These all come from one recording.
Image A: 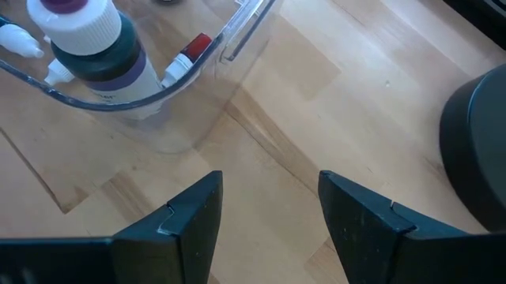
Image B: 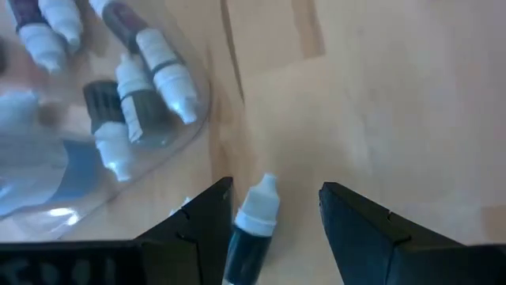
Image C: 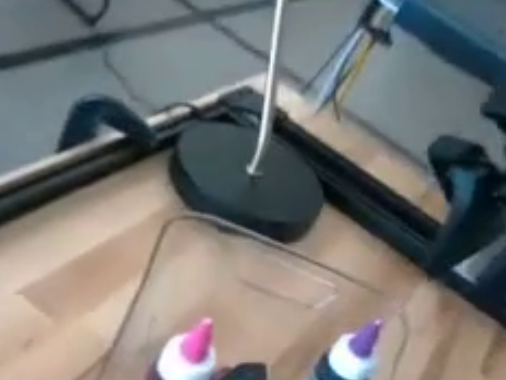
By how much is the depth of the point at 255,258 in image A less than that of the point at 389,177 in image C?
0.629 m
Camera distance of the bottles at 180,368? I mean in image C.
0.360 m
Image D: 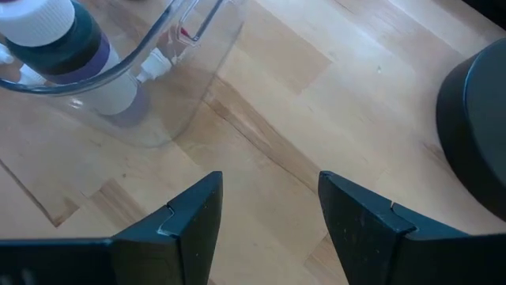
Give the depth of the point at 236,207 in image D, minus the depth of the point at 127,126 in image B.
0.043 m
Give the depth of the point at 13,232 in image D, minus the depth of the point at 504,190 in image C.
-0.325 m
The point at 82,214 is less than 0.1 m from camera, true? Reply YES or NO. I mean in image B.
NO
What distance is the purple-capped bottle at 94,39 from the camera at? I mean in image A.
0.089 m
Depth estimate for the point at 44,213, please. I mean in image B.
0.151 m
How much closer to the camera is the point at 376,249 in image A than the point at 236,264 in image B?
0.044 m
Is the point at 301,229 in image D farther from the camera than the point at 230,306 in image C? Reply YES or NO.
NO
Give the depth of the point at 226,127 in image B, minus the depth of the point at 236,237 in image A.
-0.030 m
